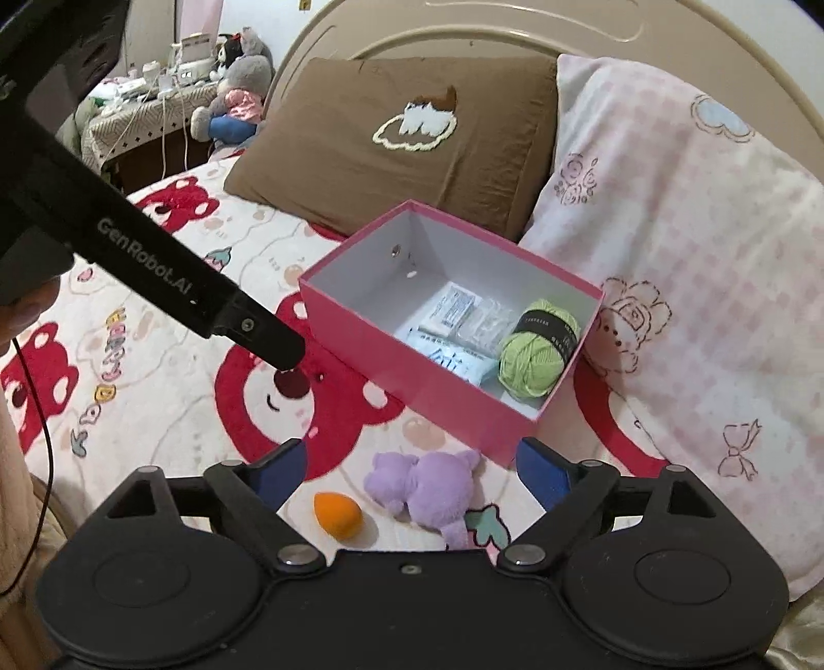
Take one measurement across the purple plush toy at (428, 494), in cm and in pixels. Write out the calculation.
True size ≈ 10.0 cm
Edge pixels: (364, 487), (470, 500)
Size in the image = √((470 − 364)² + (500 − 487)²) = 107 px
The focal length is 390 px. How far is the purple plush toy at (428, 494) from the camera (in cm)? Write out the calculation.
Depth = focal length × true size / size in the image = 390 × 10.0 / 107 = 36.4 cm
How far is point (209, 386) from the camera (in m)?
0.419
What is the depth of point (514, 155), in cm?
44.2
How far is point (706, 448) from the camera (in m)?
0.330
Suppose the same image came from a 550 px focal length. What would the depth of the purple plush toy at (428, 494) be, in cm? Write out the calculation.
Depth = focal length × true size / size in the image = 550 × 10.0 / 107 = 51.4 cm
